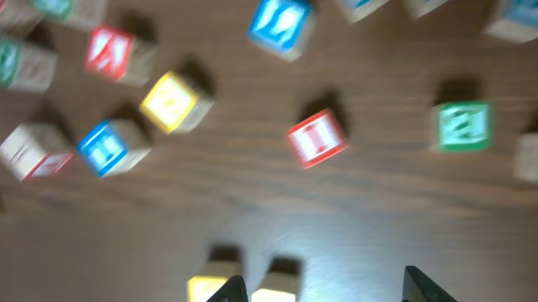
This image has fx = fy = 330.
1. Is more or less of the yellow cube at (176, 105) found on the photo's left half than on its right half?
More.
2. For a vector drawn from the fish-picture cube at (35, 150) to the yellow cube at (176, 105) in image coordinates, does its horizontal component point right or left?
Right.
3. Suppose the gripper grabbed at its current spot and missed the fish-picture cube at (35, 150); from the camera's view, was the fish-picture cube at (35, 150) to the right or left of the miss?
Left.
